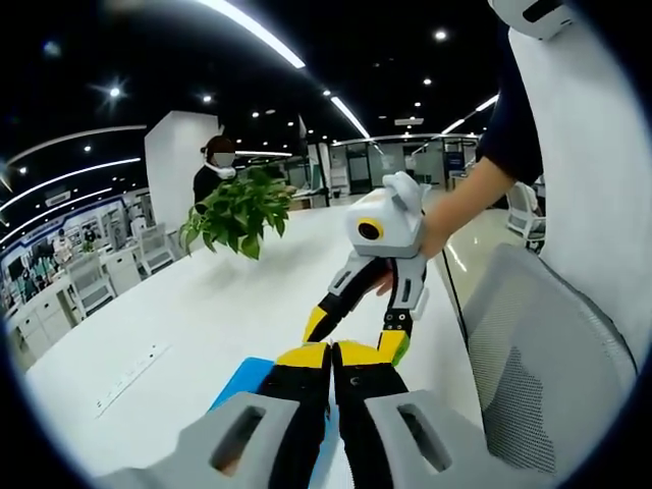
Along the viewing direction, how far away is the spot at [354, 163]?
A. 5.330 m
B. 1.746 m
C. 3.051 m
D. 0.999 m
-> A
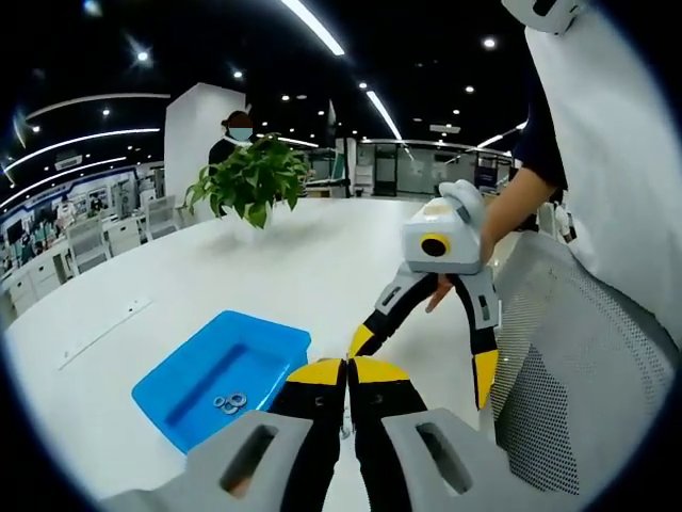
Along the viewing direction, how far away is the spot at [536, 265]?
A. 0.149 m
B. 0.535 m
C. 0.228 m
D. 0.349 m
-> C
